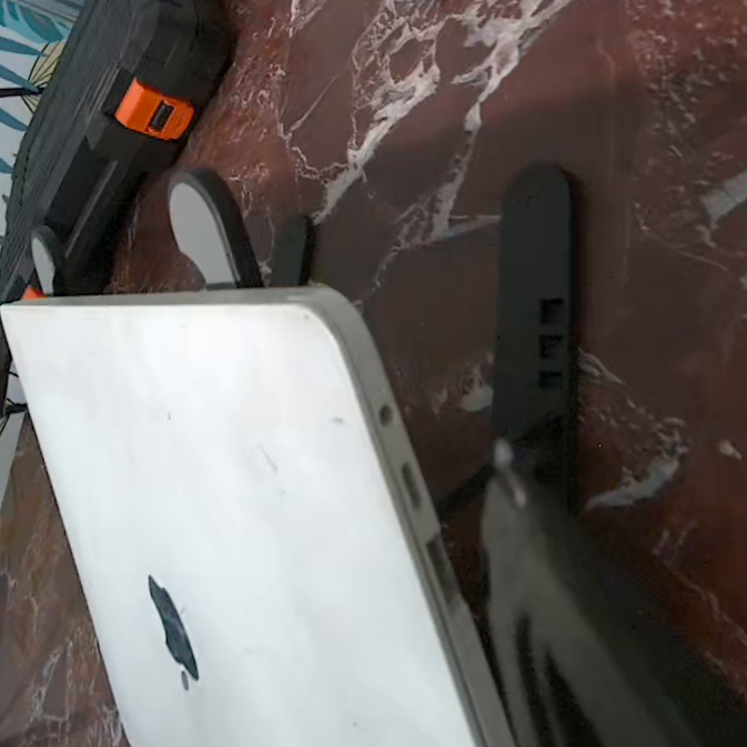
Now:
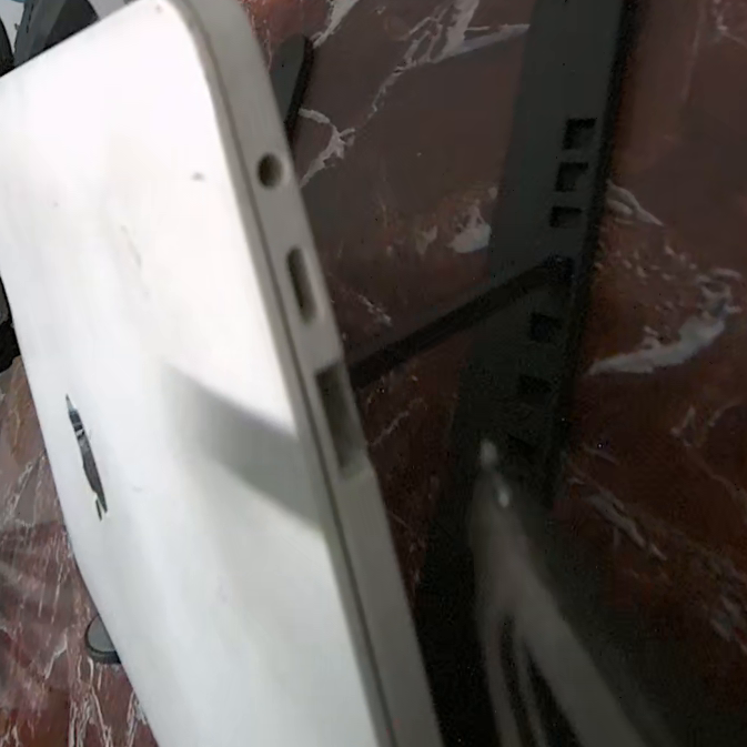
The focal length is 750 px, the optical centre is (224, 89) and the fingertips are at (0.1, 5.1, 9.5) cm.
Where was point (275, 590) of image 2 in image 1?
[408, 714]
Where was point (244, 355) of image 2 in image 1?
[375, 537]
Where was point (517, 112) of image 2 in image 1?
[502, 293]
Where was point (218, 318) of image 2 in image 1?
[354, 511]
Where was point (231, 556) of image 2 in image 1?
[358, 692]
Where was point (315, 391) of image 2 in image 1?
[428, 557]
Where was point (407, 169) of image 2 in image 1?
[414, 337]
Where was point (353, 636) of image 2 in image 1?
[473, 738]
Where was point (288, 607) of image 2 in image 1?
[419, 726]
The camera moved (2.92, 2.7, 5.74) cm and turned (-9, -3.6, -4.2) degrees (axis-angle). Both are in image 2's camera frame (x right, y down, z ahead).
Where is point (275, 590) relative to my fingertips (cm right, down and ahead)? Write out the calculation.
Same point in image 1: (408, 714)
Lens distortion: small
With the camera's turn undone = (408, 714) rotated by (9, 3.6, 4.2) degrees = (398, 555)
Disparity in x = 398 − 275 = 123 px
Pixels from centre = 398 − 224 = 174 px
Depth = (focal length × move right − pixels from centre × move ahead) / disparity = (750 × 2.92 − 174 × 5.74) / 123 = (2190 − 998.76) / 123 = 1191.24 / 123 = 9.7 cm
Right of the camera ≈ 0.7 cm
Down from the camera ≈ 6.0 cm
Offset = (right, down, depth) − fingertips = (0.7, 6.0, 9.7) − (0.1, 5.1, 9.5) = (0.6, 0.9, 0.2) cm
Between the fingers? yes
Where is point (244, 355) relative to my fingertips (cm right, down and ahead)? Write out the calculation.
Same point in image 1: (375, 537)
Lens distortion: small
With the camera's turn undone = (375, 537) rotated by (9, 3.6, 4.2) degrees = (384, 405)
Disparity in x = 384 − 244 = 140 px
Pixels from centre = 384 − 224 = 160 px
Depth = (focal length × move right − pixels from centre × move ahead) / disparity = (750 × 2.92 − 160 × 5.74) / 140 = (2190 − 918.4) / 140 = 1271.6 / 140 = 9.1 cm
Right of the camera ≈ 0.2 cm
Down from the camera ≈ 3.0 cm
Offset = (right, down, depth) − fingertips = (0.2, 3.0, 9.1) − (0.1, 5.1, 9.5) = (0.1, -2.1, -0.4) cm
Between the fingers? no
